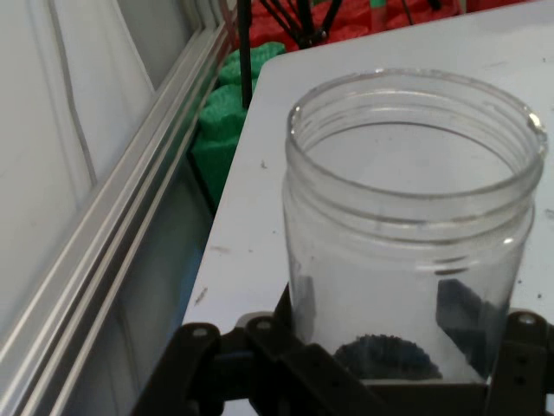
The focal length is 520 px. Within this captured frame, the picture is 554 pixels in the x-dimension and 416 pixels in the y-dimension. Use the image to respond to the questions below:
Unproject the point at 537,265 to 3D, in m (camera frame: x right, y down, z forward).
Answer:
(0.177, 0.039, 0.361)

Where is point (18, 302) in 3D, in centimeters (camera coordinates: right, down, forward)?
(-25.4, 9.3, 51.9)

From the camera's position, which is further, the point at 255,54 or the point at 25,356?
the point at 255,54

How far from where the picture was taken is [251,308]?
40.2cm

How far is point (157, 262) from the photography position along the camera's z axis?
798 mm

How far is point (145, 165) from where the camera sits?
65.4cm

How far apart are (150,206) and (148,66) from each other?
31.5 centimetres

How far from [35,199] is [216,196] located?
0.330 m

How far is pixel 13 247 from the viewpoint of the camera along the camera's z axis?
529 millimetres

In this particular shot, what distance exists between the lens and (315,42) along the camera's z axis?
882 mm

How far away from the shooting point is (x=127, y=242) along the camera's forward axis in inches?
22.95

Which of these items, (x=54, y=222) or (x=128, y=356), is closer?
(x=54, y=222)

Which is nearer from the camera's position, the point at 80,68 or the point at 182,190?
the point at 80,68

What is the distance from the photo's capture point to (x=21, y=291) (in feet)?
1.727

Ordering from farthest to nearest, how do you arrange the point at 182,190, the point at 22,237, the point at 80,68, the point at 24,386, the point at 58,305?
1. the point at 182,190
2. the point at 80,68
3. the point at 22,237
4. the point at 58,305
5. the point at 24,386

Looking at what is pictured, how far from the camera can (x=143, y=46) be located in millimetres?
844

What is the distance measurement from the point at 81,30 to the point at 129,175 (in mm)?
210

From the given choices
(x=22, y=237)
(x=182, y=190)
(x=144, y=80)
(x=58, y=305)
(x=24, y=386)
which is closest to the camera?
(x=24, y=386)

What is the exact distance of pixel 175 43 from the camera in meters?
0.960

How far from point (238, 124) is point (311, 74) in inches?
5.93

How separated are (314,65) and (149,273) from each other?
381 mm

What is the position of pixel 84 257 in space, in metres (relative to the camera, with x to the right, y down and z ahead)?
(-0.194, 0.050, 0.532)

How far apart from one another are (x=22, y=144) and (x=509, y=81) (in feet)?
1.704
